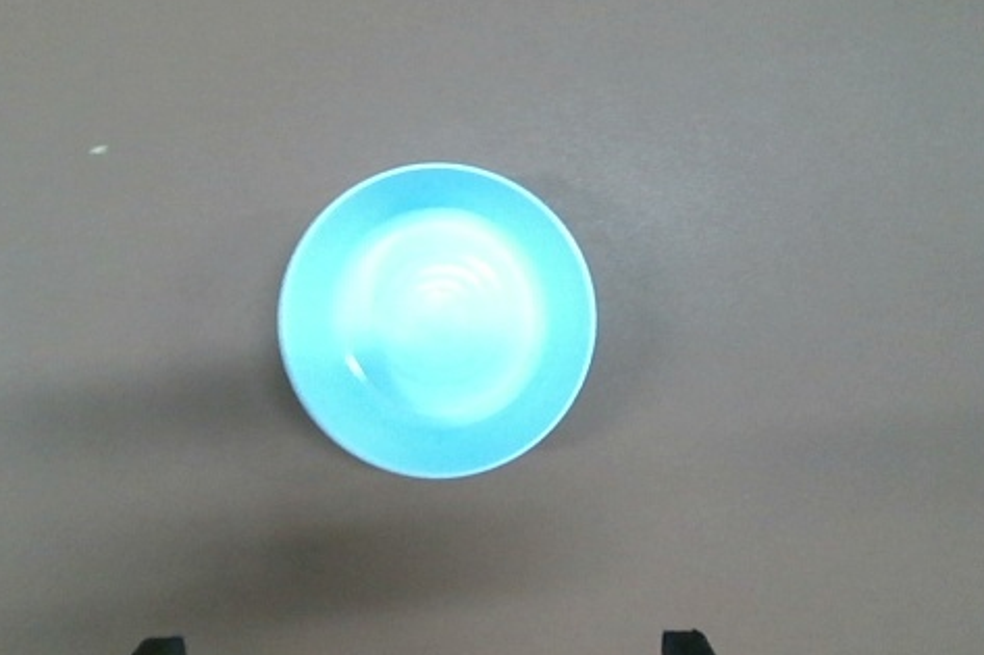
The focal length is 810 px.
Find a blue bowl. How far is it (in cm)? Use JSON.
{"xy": [437, 321], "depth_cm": 34.7}
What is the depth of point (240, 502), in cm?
35.2
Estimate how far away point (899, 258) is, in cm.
35.4
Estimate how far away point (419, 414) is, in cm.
34.7
